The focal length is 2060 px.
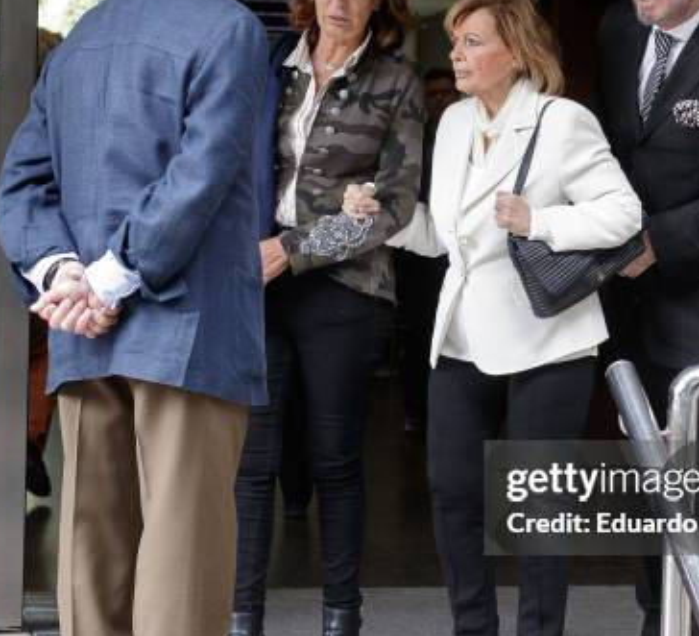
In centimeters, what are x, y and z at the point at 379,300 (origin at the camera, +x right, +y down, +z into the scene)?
(7, -4, 464)

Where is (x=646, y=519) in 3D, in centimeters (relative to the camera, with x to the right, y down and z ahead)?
(44, 30, 302)

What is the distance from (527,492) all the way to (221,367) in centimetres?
58

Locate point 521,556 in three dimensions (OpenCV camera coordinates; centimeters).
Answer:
(37, 51, 441)

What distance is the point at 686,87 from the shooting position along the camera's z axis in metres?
4.57

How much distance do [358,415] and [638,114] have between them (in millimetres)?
940

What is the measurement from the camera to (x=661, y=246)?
15.0 feet

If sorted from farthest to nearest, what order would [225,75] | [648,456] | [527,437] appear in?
[527,437]
[225,75]
[648,456]

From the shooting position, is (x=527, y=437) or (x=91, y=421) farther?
(x=527, y=437)

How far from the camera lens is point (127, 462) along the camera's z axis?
3719 millimetres

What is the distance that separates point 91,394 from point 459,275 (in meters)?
1.13

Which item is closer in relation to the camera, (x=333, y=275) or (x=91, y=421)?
(x=91, y=421)

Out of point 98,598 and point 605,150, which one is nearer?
point 98,598

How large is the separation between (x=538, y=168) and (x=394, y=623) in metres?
1.63

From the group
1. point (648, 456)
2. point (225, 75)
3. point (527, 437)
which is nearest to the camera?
point (648, 456)

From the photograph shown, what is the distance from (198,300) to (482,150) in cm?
121

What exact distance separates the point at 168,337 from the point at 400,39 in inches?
54.6

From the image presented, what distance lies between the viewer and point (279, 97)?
4.65 metres

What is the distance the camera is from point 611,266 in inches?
173

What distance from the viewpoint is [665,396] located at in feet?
15.8

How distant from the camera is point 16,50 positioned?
17.2 ft

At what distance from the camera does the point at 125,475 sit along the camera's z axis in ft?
12.2

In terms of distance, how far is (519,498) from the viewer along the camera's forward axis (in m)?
3.41
